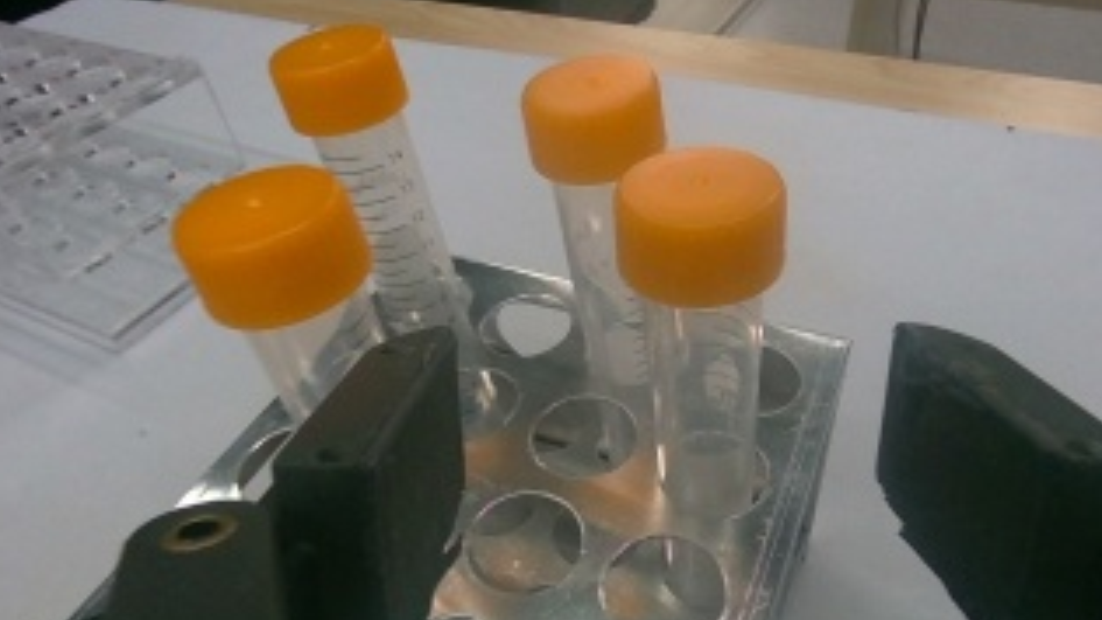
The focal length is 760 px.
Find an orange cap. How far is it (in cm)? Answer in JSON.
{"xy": [267, 232], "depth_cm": 8.5}
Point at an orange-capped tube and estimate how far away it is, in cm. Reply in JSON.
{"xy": [697, 197], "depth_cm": 9.1}
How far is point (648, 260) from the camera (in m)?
0.092
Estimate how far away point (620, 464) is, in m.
0.131
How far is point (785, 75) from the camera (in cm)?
43.4
